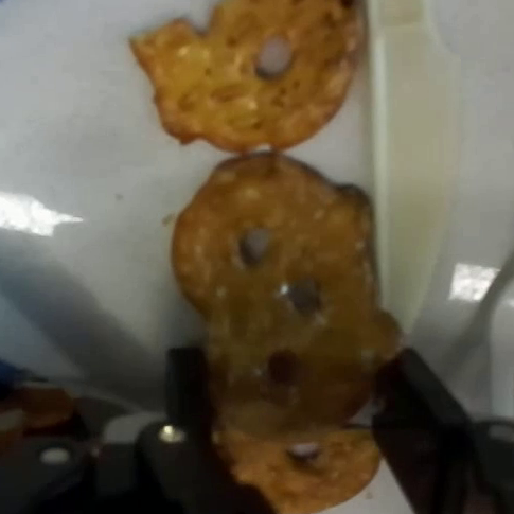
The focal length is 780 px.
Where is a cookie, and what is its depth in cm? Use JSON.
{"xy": [232, 103], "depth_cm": 15.0}
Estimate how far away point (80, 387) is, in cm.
17.7
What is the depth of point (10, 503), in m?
0.11
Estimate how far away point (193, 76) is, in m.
0.15
